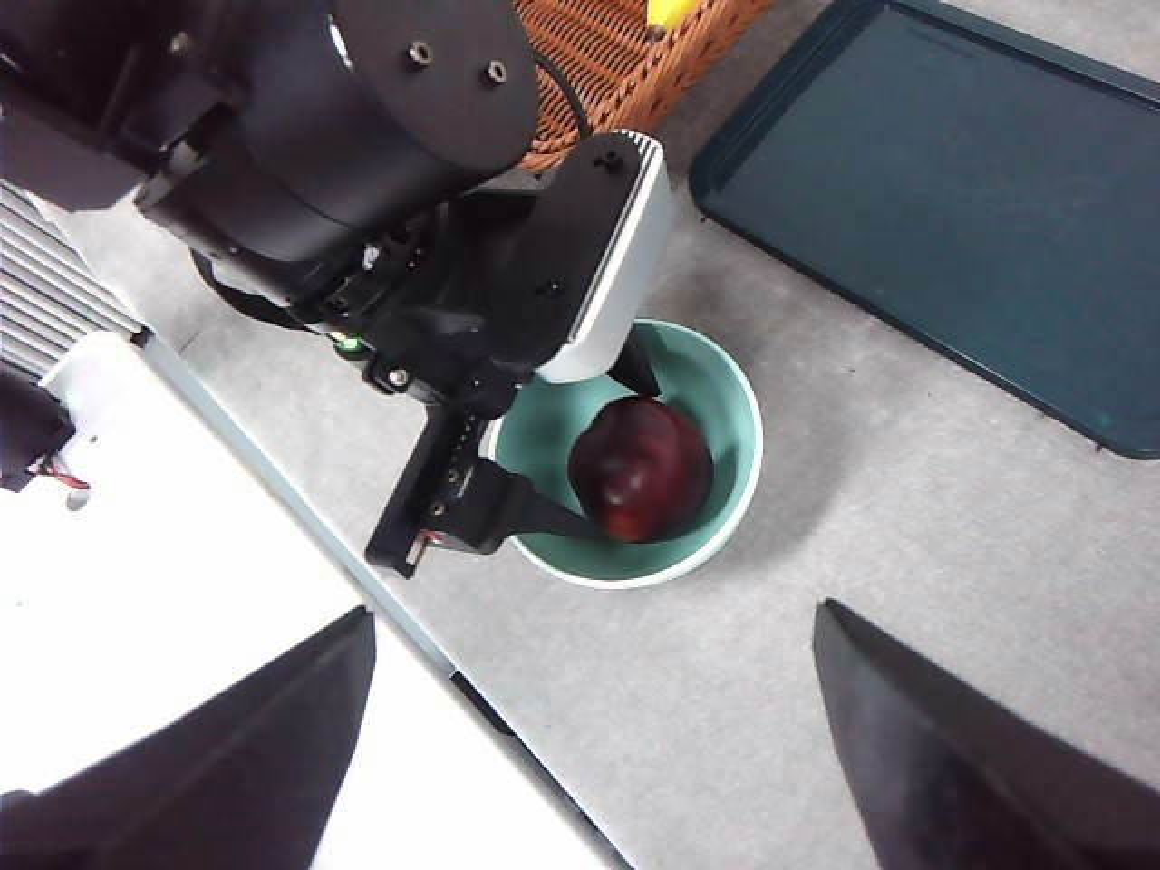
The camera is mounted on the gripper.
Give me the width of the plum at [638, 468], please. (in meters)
It measures about 0.058 m.
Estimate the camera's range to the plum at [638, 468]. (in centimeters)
I'd estimate 32.5 cm.
